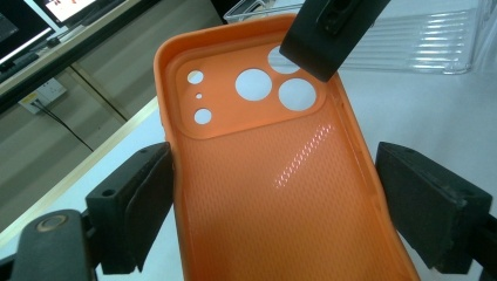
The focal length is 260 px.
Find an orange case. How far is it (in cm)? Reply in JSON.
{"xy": [284, 219], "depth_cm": 8.8}
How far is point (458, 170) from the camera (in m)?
0.154
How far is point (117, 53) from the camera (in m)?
1.323
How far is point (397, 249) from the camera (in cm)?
7.9
